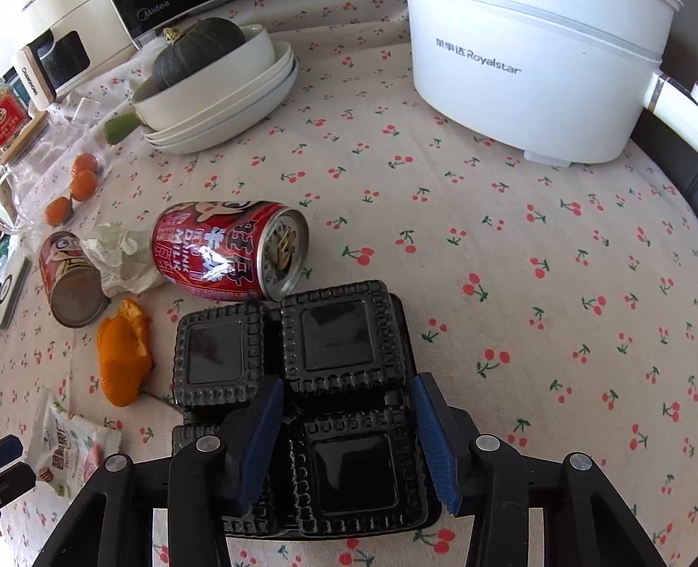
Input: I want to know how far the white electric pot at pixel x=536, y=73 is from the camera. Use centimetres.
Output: roughly 12.8cm
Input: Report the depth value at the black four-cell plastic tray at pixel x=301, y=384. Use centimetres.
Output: roughly 10.8cm
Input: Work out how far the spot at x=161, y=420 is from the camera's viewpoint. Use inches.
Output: roughly 5.5in
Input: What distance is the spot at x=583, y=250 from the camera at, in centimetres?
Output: roughly 15.0cm
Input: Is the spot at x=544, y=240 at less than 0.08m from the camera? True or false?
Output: false
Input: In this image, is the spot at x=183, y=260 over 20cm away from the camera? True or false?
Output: false
